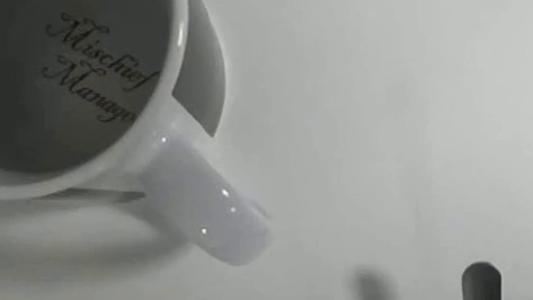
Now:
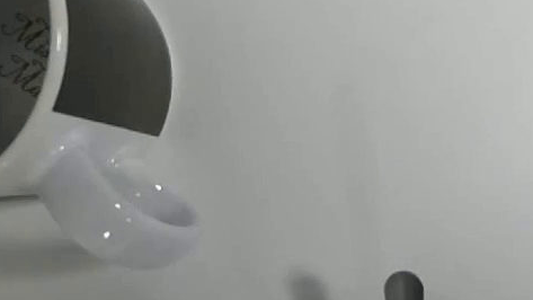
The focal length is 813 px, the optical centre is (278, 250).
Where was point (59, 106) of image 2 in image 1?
[175, 91]
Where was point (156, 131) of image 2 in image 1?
[212, 130]
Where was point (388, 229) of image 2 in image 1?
[446, 225]
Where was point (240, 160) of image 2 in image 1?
[294, 160]
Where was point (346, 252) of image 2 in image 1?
[404, 249]
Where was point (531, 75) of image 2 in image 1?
out of view
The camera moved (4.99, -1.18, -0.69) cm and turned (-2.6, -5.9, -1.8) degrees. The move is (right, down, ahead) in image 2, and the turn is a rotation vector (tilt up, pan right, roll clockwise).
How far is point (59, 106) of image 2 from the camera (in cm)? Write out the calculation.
Same point in image 1: (175, 91)
Lens distortion: small
Corrected for the turn = (175, 91) rotated by (2.6, 5.9, 1.8) degrees = (264, 52)
Parallax in x = 264 - 59 = 205 px
Pixels from centre = 264 - 278 = -14 px
Depth = (focal length * move right - pixels from centre * move ahead) / parallax = (813 * 4.99 - (-14) * (-0.69)) / 205 = (4056.87 - 9.66) / 205 = 4047.21 / 205 = 19.7 cm
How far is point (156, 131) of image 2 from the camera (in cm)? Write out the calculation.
Same point in image 1: (212, 130)
Lens distortion: small
Corrected for the turn = (212, 130) rotated by (2.6, 5.9, 1.8) degrees = (300, 92)
Parallax in x = 300 - 156 = 144 px
Pixels from centre = 300 - 278 = 22 px
Depth = (focal length * move right - pixels from centre * move ahead) / parallax = (813 * 4.99 - 22 * (-0.69)) / 144 = (4056.87 - (-15.18)) / 144 = 4072.05 / 144 = 28.3 cm
